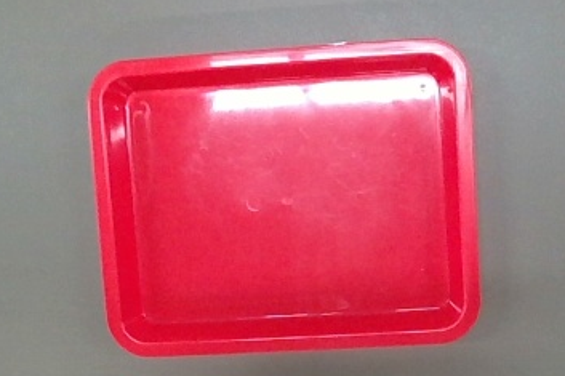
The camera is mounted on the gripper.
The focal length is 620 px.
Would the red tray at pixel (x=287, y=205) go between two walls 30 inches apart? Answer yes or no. Yes.
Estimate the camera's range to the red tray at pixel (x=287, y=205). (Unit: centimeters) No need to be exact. 57 centimeters or so.
